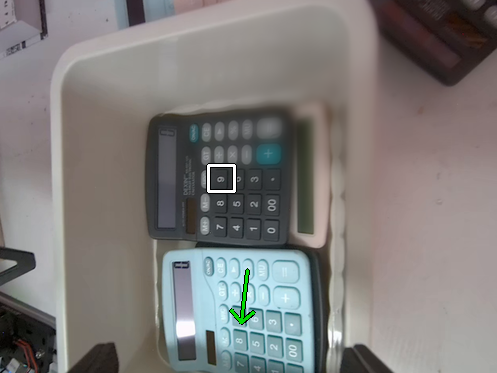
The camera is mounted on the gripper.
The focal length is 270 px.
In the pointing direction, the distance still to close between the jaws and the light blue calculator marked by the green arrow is 5 inches.
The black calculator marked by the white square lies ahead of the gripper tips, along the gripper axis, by 7 inches.
